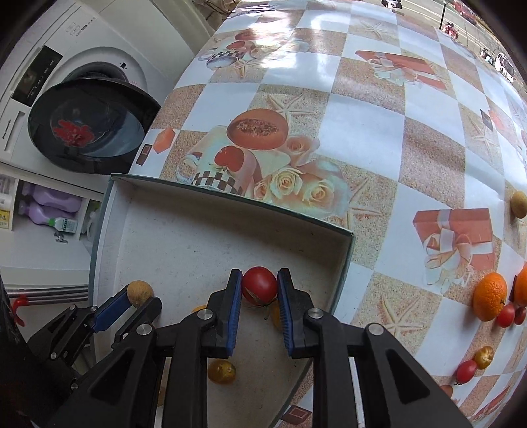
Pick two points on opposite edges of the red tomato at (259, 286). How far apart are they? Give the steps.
True span ≈ 2.5 cm
Edge pixels: (259, 266), (259, 307)
Span in pixels = 307 - 266 = 41 px
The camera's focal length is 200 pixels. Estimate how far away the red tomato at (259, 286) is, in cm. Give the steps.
Depth = focal length * true span / span in pixels = 200 * 2.5 / 41 = 12.2 cm
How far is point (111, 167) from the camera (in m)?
0.589
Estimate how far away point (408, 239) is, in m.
0.110
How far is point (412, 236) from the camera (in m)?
0.109
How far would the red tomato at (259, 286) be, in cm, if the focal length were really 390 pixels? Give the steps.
Depth = focal length * true span / span in pixels = 390 * 2.5 / 41 = 23.8 cm
